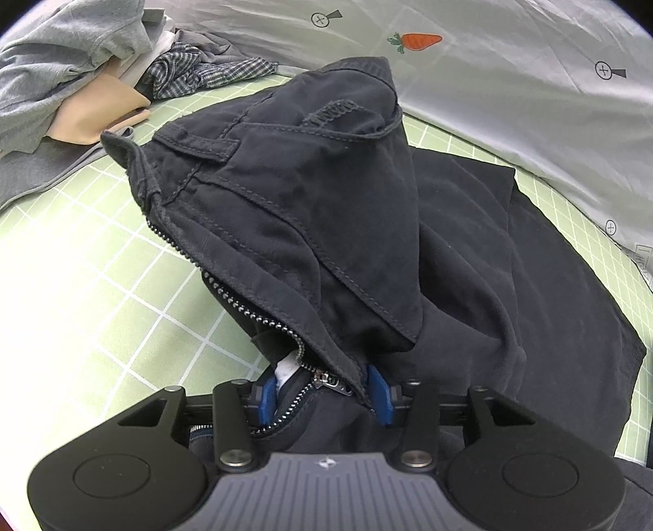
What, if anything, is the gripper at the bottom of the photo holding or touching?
It appears to be touching a dark garment near its zipper.
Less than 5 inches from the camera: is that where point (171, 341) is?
nope
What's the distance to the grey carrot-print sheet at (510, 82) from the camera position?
~11.3 inches
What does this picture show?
A black gripper with blue inner pads reaches a dark zippered garment on a pale green grid-patterned surface, with a pile of other fabrics at the upper left and a grey printed sheet behind.
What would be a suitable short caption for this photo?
Gripper at a dark zippered garment
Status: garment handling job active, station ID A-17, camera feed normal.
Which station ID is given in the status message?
A-17
